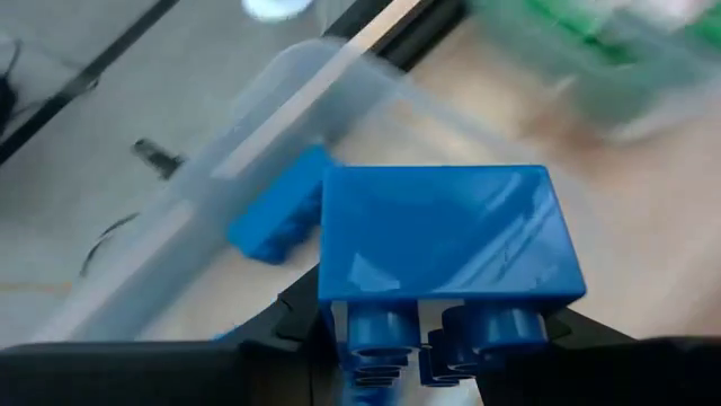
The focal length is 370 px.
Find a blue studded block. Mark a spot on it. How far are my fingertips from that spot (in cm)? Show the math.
Where the fingertips would meet: pixel (397, 271), depth: about 11.0 cm
Blue studded block: pixel (448, 261), depth: about 5.8 cm
Forward = object depth - fingertip depth = 5.8 - 11.0 = -5.2 cm
Right of the fingertips: about 0.3 cm
Down from the fingertips: about -1.1 cm
Straight-line distance = sqrt(forward^2 + right^2 + down^2) = sqrt((-5.2)^2 + 0.3^2 + (-1.1)^2) = 5.3 cm
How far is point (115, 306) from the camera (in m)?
0.191
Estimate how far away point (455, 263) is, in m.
0.058
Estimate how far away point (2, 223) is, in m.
0.884
